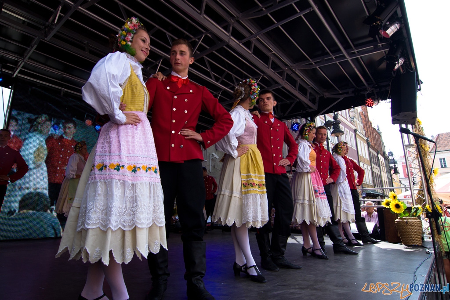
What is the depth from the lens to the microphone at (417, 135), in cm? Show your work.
Edge pixels: (399, 128), (435, 144)
Physical span across the line of sight ~ 36.5 cm
Span in pixels = sqrt((435 - 399)**2 + (144 - 128)**2) = 39 px
Focal length ~ 280 px
Distance = focal length * physical span / span in pixels = 280 * 36.5 / 39 = 262.1 cm
